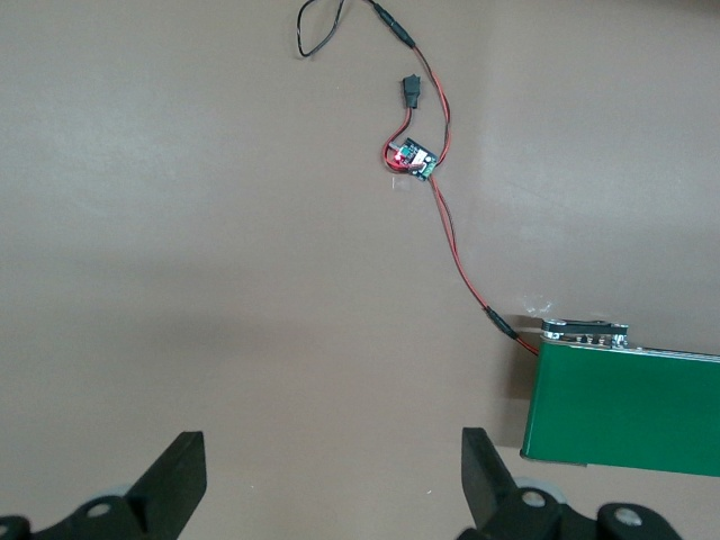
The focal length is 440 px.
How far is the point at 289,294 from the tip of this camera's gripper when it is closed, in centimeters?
42.5

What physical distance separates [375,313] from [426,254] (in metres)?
0.104

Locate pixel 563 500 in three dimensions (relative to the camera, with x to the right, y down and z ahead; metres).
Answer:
(0.289, 0.326, 0.626)

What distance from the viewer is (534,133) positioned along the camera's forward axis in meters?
0.557

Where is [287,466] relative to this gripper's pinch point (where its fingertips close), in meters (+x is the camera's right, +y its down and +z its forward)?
(-0.097, 0.207, 0.447)

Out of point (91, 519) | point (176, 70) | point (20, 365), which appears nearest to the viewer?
point (91, 519)

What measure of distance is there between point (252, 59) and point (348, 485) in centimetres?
58.5

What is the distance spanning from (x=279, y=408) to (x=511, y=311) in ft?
1.126

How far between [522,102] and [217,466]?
63.8cm

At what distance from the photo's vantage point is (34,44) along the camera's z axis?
1.744ft

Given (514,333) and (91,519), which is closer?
(91,519)

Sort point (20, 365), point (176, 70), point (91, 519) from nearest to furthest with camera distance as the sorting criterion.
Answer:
point (91, 519)
point (176, 70)
point (20, 365)

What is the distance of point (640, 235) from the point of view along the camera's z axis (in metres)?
0.577

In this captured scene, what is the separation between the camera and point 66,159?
0.550m

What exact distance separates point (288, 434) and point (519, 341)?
342mm

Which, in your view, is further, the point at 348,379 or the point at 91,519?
the point at 348,379

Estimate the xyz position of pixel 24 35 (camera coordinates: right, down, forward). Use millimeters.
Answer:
(-414, -292, 530)

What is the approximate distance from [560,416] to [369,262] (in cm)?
30.7

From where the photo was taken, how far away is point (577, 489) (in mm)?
624

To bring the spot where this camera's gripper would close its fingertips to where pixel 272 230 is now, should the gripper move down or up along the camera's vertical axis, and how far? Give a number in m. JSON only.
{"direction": "up", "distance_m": 0.121}

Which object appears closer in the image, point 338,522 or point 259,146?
point 259,146

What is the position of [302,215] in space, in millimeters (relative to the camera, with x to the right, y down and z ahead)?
(-80, -77, 566)

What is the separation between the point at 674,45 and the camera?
546 millimetres

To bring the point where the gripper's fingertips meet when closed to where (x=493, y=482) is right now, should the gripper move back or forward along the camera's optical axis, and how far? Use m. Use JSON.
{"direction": "back", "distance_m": 0.049}

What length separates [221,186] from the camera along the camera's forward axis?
55.8 cm

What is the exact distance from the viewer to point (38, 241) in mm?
562

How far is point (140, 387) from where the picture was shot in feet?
1.938
